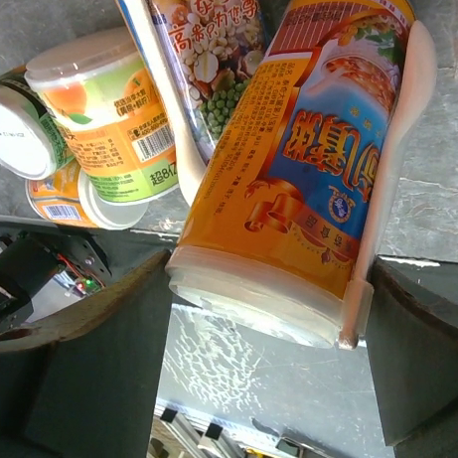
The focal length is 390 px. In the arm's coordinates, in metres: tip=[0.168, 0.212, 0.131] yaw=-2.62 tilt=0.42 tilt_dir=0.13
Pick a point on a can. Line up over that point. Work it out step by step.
Can: pixel (93, 80)
Going straight down, the gripper lands at: (345, 123)
Gap right in the image ≈ -0.118 m
Gap up in the image ≈ 0.034 m
Image right, in the arm's axes = (cos(yaw), sin(yaw)) = (cos(-2.62), sin(-2.62)) = (-0.867, -0.498)
Image up, in the arm's axes = (-sin(yaw), cos(yaw)) = (0.498, -0.867)
Move = gap right * image right + gap up * image up = -0.118 * (-0.867, -0.498) + 0.034 * (0.498, -0.867) = (0.119, 0.029) m
Goal = tip + move = (0.168, 0.212) + (0.119, 0.029) = (0.287, 0.241) m
Length of the move = sqrt(0.119^2 + 0.029^2) = 0.122 m
Lined up before moving (within 0.02 m)? 0.122 >= 0.02, so no
